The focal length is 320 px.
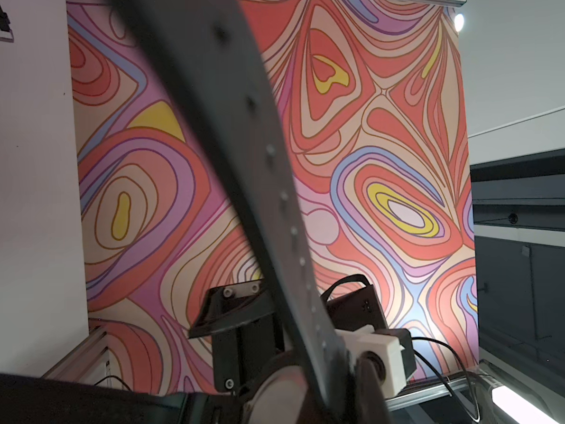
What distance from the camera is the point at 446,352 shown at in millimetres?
836

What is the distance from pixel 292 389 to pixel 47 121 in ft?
2.004

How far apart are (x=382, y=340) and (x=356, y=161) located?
621 millimetres

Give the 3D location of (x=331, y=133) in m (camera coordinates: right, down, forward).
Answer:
(0.128, -0.185, 0.784)

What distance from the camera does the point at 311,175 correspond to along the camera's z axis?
781 mm

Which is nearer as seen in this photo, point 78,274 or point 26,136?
point 26,136

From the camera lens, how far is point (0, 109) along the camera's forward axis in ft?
1.556

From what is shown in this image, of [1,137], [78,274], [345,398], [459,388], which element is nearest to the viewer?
[345,398]

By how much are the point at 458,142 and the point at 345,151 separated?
0.341 metres

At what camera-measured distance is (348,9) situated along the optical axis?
2.593 ft

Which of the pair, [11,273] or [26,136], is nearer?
[11,273]

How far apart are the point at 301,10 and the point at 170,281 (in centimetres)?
67.1

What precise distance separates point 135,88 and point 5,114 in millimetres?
291

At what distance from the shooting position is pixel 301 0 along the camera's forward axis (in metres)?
0.777

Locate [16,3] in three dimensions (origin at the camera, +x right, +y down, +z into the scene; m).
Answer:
(-0.368, -0.279, 0.516)

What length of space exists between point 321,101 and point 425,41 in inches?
13.88

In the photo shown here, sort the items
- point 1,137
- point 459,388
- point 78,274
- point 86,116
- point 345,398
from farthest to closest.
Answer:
1. point 459,388
2. point 86,116
3. point 78,274
4. point 1,137
5. point 345,398

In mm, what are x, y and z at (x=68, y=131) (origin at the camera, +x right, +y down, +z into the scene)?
(-368, -136, 637)

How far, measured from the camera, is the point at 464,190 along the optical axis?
82.5cm

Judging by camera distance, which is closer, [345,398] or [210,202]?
[345,398]

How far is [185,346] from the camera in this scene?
76.4cm

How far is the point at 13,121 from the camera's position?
0.498 m

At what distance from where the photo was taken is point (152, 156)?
0.745 metres
